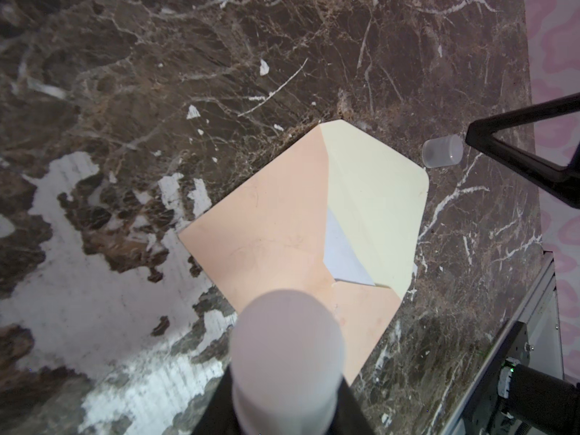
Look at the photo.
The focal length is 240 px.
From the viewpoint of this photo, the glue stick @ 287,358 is 0.048 m away.
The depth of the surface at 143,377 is 0.112 m.
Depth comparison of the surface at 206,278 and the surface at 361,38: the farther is the surface at 361,38.
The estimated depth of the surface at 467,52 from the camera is 0.290 m.
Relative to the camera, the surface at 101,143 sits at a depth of 0.101 m.
